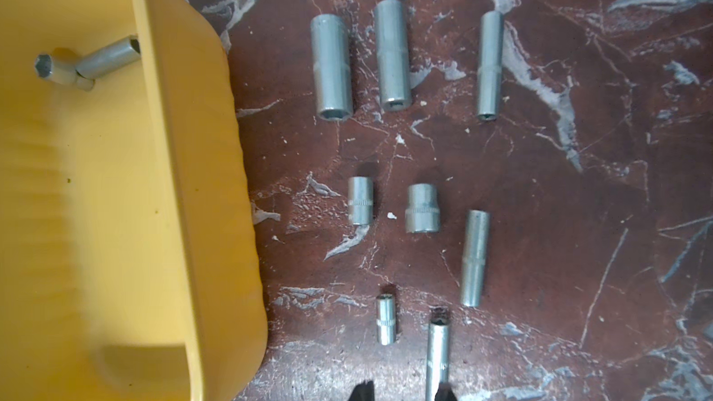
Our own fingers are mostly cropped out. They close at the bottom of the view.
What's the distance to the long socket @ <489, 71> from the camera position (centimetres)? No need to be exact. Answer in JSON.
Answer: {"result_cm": 15}
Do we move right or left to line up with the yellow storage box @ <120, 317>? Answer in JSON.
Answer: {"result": "left"}
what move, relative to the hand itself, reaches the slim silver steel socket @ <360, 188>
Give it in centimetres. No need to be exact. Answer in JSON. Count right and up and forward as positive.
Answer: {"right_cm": -2, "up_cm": 3, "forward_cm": 9}
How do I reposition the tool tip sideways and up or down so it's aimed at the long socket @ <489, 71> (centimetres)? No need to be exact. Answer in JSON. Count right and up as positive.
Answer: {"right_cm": 4, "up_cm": 8}
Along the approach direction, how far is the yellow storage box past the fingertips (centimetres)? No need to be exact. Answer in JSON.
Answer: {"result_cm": 10}
